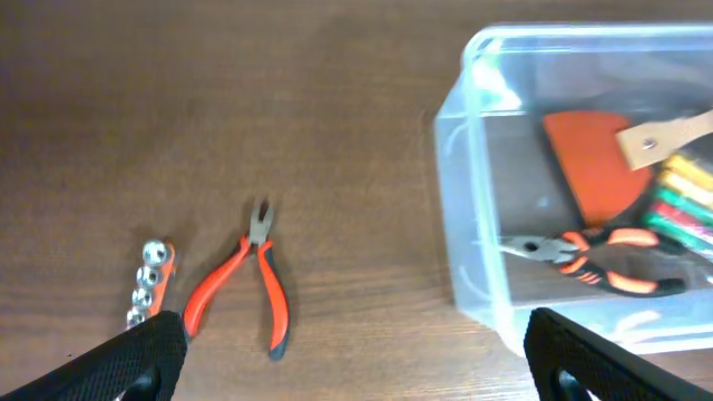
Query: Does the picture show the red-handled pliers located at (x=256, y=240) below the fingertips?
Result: no
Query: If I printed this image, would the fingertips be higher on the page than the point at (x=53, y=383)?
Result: yes
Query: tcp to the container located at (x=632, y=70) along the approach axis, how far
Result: 7.9 inches
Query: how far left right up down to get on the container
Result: right by 7.8 inches and up by 1.7 inches
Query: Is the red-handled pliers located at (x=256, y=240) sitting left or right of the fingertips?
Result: left
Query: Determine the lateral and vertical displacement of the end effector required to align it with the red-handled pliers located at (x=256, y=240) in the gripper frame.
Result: left by 2.8 inches and down by 2.7 inches
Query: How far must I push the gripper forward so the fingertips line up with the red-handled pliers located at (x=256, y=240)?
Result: 6.0 inches
